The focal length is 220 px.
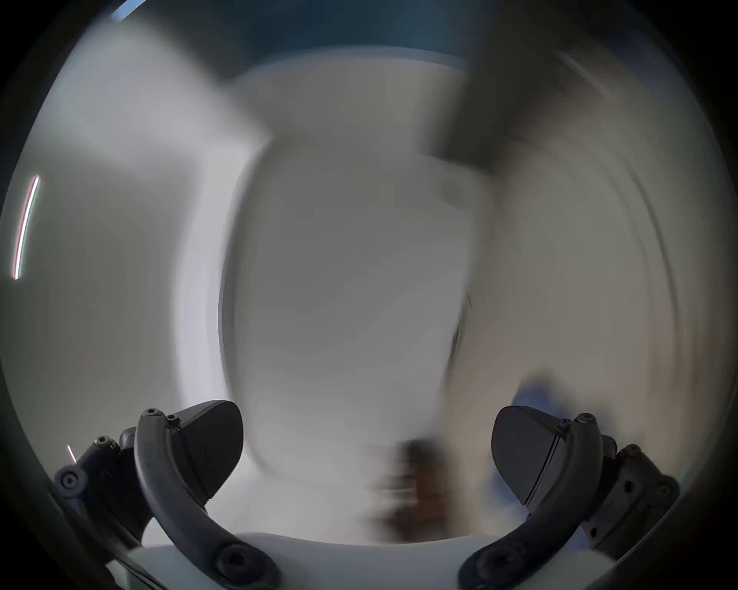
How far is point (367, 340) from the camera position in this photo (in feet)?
5.148

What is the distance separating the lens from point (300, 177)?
155.7cm

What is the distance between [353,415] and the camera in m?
1.676

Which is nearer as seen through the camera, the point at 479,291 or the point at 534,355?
the point at 534,355

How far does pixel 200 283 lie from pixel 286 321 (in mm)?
865

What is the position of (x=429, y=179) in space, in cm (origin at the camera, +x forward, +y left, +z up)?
(135.8, -42.0, 82.1)

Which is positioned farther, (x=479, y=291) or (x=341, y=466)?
(x=341, y=466)

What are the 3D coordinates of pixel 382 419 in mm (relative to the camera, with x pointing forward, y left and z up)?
(1630, -106, -1025)

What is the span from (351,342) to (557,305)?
1.343 meters

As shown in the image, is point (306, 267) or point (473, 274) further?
point (306, 267)

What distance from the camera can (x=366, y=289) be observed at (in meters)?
1.531

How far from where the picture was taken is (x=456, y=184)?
4.337 ft

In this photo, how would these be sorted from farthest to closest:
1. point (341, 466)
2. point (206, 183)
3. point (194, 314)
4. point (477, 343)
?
point (341, 466) > point (194, 314) > point (206, 183) > point (477, 343)

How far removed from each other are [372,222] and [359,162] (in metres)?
0.503

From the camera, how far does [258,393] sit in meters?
1.866

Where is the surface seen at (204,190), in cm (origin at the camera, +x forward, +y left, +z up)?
(133.6, 136.7, 87.5)

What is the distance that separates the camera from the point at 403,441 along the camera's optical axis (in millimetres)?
1625

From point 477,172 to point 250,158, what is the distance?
1858 millimetres

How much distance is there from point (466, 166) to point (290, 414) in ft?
8.447

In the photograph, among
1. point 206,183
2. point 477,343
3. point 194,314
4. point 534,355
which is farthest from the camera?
point 194,314

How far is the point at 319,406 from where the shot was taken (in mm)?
1729

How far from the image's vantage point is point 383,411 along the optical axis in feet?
5.314

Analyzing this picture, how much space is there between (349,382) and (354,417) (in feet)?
1.142
